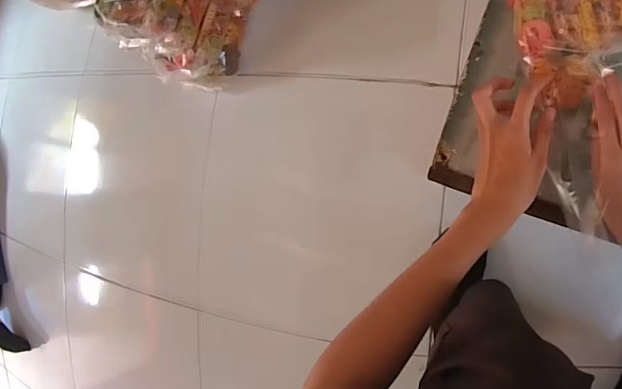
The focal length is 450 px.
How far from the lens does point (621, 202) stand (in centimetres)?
32.1

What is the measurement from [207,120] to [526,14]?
4.459 ft

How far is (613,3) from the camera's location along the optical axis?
336 millimetres

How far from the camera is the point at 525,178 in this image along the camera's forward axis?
0.359 m

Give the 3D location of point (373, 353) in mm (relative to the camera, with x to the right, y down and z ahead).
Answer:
(41, 119, 320)

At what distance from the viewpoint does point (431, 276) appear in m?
0.348

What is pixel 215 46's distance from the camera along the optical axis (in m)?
0.659

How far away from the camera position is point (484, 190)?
0.370 metres

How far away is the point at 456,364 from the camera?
26.6 cm

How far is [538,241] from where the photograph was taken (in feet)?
1.797

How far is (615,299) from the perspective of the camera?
0.512 meters

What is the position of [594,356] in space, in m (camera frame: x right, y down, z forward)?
(0.392, 0.250, 0.526)

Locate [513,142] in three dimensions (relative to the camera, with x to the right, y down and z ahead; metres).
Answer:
(0.179, -0.046, 0.367)
